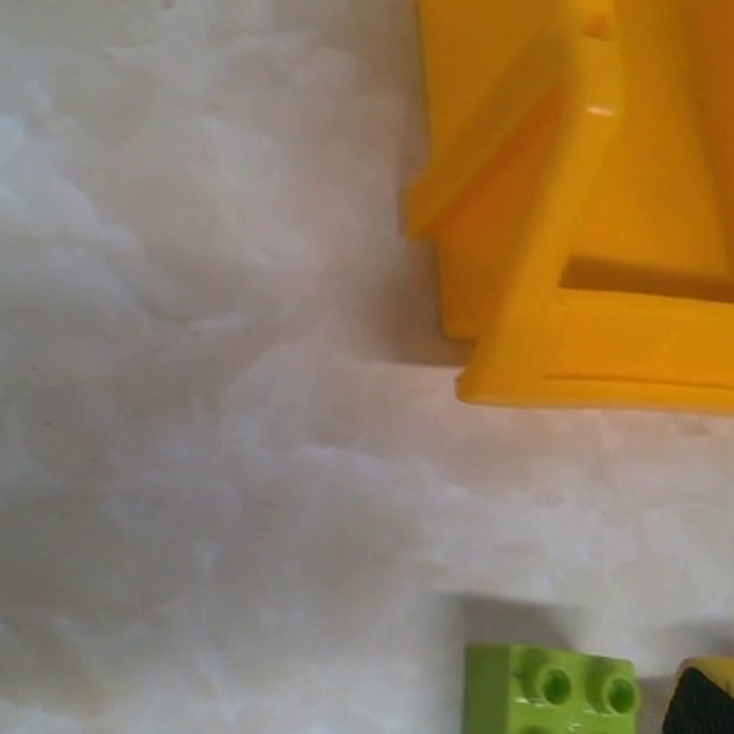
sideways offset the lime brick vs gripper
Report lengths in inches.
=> 2.3 inches right
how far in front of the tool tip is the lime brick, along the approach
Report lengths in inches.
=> 1.9 inches
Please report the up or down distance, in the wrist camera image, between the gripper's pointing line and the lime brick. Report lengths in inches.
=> 2.4 inches down
